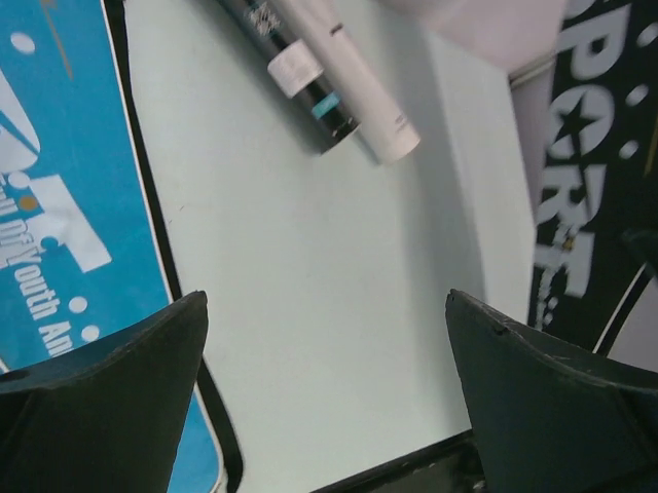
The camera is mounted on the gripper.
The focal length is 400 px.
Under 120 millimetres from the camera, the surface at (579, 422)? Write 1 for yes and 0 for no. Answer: 1
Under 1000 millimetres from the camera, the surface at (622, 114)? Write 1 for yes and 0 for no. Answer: 1
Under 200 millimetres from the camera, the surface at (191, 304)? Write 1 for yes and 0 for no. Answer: 1
